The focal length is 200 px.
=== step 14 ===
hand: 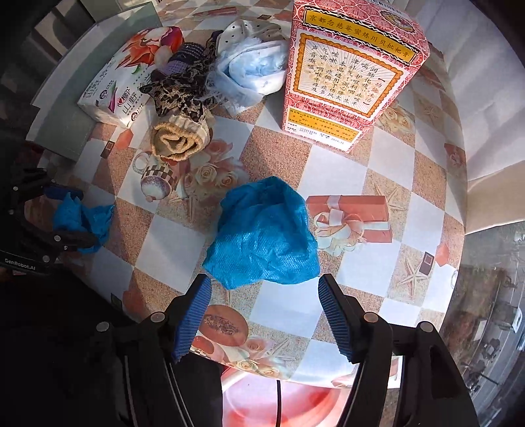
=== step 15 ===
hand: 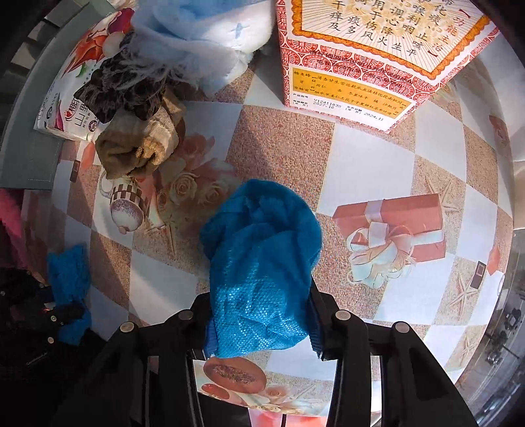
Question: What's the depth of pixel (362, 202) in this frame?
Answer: approx. 12.1 centimeters

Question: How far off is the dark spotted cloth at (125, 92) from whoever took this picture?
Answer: approx. 7.5 centimeters

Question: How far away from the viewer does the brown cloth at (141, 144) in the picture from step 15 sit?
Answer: approx. 9.5 centimeters

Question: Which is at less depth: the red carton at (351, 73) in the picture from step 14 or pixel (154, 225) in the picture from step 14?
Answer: the red carton at (351, 73) in the picture from step 14

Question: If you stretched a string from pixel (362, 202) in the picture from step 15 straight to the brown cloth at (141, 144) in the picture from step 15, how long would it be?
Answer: approx. 14.2 centimeters

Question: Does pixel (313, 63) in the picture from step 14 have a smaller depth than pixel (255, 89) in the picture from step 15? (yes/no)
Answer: yes

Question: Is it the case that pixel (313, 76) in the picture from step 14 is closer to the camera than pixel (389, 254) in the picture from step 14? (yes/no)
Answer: yes

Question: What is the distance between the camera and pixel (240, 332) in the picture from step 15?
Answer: approx. 8.2 centimeters

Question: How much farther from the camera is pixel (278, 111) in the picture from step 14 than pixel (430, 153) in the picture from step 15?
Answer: 9.2 centimeters

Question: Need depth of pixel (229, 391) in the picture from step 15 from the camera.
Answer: approx. 13.1 centimeters

